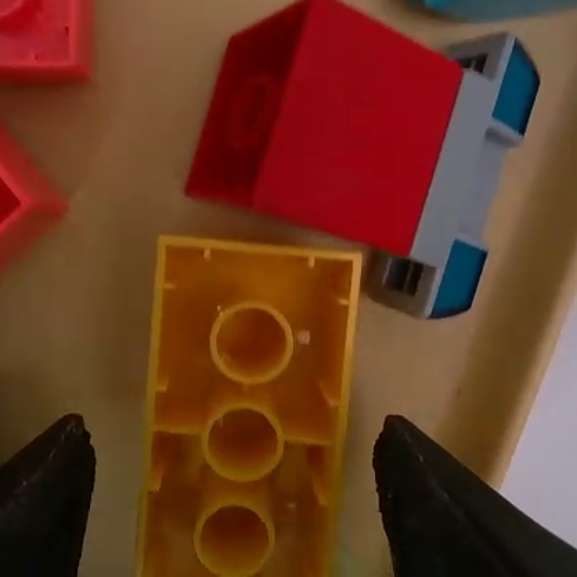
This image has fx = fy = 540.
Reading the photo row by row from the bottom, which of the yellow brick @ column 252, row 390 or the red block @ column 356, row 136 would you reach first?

The yellow brick.

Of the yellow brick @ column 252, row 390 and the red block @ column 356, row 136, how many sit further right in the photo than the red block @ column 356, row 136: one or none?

None.

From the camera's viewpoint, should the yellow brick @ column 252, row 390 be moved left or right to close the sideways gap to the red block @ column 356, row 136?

Right.

